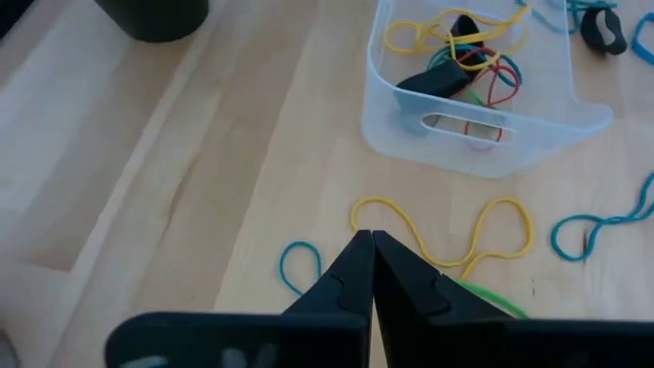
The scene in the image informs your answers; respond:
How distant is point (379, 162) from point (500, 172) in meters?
0.090

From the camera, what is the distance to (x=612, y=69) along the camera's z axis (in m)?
0.304

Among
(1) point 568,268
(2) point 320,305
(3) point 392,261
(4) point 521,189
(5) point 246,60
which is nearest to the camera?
(2) point 320,305

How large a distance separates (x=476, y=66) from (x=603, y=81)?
0.449 feet

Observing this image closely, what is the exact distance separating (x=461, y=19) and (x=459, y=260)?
0.204m

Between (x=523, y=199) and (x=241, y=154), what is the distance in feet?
0.701

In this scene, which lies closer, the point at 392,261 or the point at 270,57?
the point at 392,261

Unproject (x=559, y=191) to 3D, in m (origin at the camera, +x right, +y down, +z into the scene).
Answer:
(0.176, 0.003, 0.251)

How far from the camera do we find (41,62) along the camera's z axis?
267 millimetres

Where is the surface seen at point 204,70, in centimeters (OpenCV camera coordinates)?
(-10.4, -9.8, 27.5)

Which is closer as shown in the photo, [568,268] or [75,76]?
[568,268]

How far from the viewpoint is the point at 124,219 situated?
22.3 cm

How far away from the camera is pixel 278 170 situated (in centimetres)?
24.4

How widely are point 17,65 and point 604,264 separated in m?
0.472

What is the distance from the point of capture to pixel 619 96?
291 millimetres

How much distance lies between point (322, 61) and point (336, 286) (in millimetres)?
254

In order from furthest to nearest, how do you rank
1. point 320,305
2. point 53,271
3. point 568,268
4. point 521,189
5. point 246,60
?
point 246,60, point 521,189, point 568,268, point 53,271, point 320,305

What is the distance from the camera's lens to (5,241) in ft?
0.698

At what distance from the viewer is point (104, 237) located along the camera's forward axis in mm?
218

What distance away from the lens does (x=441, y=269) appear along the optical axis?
0.224 m

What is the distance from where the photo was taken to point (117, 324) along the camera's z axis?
19.8 cm

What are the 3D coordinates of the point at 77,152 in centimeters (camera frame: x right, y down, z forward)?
(-18.5, -2.6, 23.9)
